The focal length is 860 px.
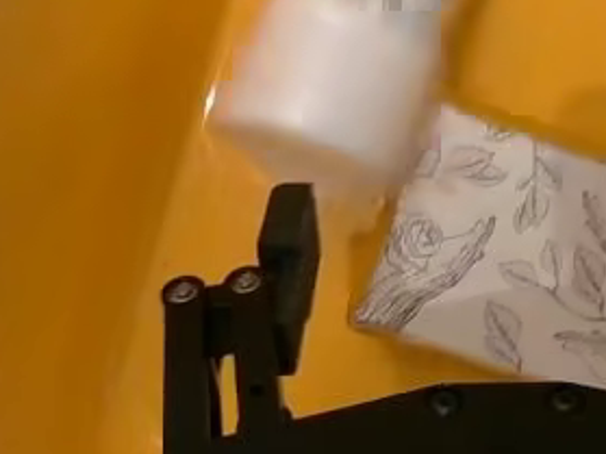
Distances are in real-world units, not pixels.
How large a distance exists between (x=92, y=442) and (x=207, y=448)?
0.156 m

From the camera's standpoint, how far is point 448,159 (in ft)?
0.677

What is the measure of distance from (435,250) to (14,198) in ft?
0.314

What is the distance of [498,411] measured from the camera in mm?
122

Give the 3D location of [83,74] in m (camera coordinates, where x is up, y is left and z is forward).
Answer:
(0.036, 0.051, 0.209)

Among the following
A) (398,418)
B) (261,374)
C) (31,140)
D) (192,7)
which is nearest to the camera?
(398,418)

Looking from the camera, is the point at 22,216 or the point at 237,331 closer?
the point at 237,331

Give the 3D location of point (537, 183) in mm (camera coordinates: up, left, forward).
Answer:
(10, -57, 203)

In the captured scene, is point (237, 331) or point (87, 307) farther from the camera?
point (87, 307)

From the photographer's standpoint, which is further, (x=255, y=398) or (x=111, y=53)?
(x=111, y=53)

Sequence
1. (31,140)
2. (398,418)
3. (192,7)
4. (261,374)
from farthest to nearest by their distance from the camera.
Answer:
1. (192,7)
2. (31,140)
3. (261,374)
4. (398,418)

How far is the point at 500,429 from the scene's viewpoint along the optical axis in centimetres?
11.9

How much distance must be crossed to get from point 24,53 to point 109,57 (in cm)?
3.6

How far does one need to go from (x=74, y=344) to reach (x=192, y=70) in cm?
8.3

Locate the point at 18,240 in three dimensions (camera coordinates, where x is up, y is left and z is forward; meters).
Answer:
(-0.002, 0.063, 0.205)

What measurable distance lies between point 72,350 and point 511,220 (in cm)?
12.5

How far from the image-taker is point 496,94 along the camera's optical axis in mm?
254

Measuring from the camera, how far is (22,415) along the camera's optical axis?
23.3 centimetres

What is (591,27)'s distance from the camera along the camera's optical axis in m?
0.249

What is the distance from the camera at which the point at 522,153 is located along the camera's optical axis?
0.666 feet

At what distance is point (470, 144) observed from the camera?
8.06 inches

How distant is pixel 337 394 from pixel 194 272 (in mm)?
57

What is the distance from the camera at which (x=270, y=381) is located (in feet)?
0.475
